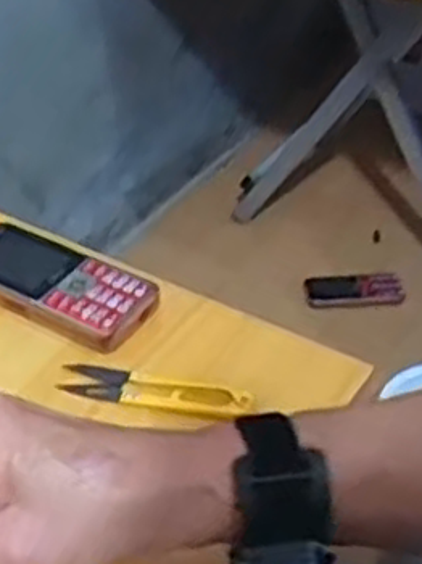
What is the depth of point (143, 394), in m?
0.534
